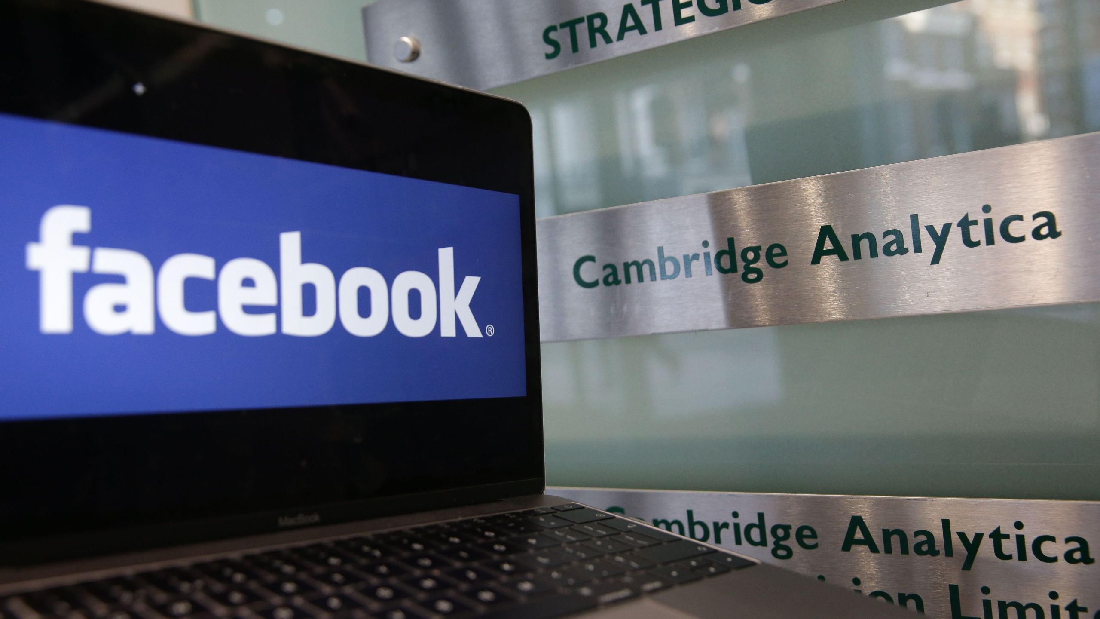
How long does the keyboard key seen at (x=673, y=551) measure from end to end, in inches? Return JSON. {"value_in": 1.3}
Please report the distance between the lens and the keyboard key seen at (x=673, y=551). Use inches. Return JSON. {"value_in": 18.0}
